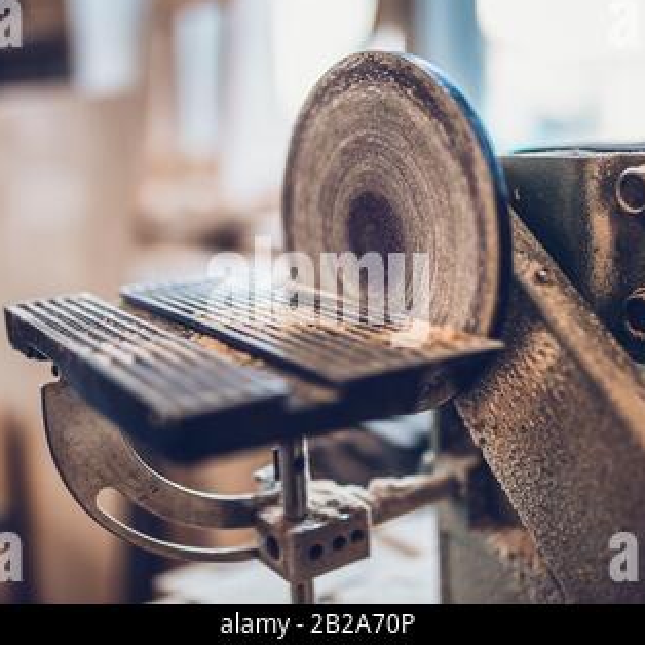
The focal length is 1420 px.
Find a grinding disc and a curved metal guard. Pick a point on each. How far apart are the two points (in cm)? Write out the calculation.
Grinding disc: pixel (401, 181), depth ≈ 65.5 cm
Curved metal guard: pixel (136, 481), depth ≈ 68.4 cm
Difference in the image plane ≈ 18.9 cm
Depth difference = 68.4 − 65.5 = 2.9 cm
Distance = √(difference in the image plane² + depth difference²) = √(18.9² + 2.9²) = 19.1 cm
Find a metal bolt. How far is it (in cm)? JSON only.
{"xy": [643, 190], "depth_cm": 65.0}
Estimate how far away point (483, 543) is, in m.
0.75
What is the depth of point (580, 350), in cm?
61.4
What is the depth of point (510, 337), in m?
0.64
